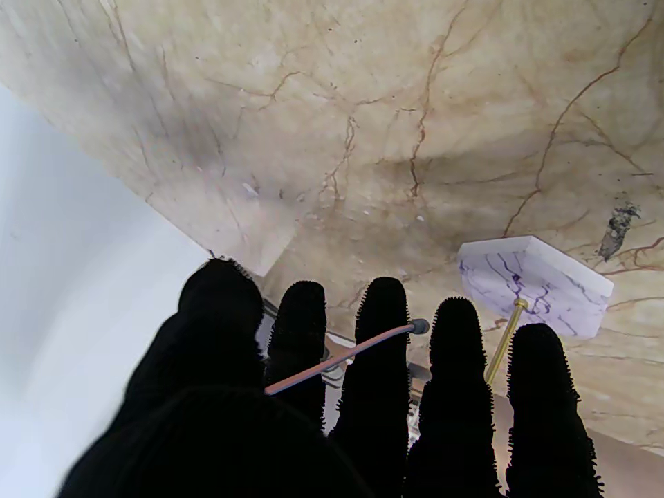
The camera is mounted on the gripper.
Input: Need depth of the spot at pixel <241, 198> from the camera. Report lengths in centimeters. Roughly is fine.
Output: About 43 centimeters
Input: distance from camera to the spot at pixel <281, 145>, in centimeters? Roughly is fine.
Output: About 28 centimeters
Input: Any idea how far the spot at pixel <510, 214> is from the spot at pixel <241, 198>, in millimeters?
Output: About 303 millimeters
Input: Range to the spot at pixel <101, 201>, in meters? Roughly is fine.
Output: About 1.41 meters
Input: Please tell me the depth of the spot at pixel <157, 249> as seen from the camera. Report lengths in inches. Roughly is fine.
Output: About 61 inches
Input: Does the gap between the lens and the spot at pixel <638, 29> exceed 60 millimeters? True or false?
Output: True
